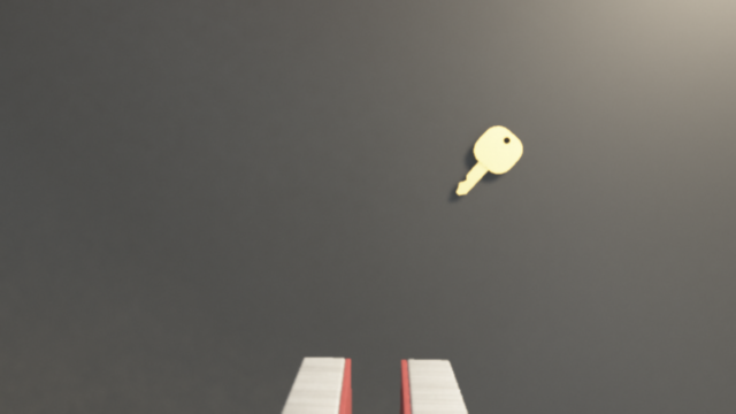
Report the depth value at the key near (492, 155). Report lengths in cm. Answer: 25.7 cm
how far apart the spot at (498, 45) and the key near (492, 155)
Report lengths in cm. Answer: 6.2 cm
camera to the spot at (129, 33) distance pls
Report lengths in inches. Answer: 11.1 in
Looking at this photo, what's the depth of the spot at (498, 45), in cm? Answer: 26.1 cm
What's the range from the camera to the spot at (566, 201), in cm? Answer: 25.6 cm
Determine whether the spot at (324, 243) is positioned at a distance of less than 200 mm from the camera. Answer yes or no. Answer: No
